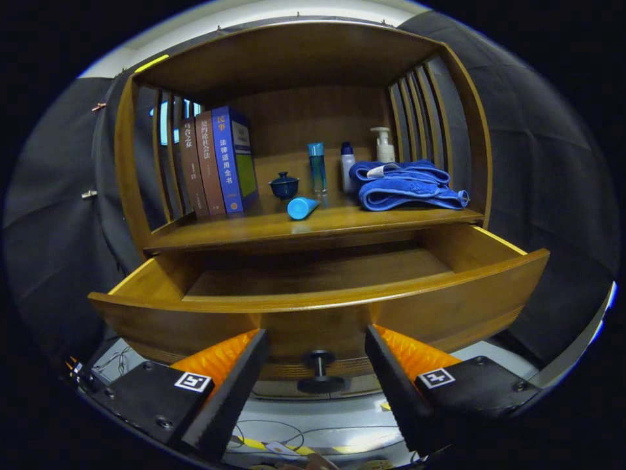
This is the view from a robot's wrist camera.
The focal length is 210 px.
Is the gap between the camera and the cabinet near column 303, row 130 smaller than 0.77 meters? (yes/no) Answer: Yes
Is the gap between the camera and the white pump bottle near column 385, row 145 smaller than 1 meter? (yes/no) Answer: Yes
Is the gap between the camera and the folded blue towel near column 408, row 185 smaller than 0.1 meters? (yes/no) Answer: No
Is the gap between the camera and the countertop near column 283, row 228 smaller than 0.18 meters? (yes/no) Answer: No
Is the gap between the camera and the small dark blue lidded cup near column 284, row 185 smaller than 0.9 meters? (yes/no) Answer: Yes
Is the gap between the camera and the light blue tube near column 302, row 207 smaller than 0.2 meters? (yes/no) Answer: No
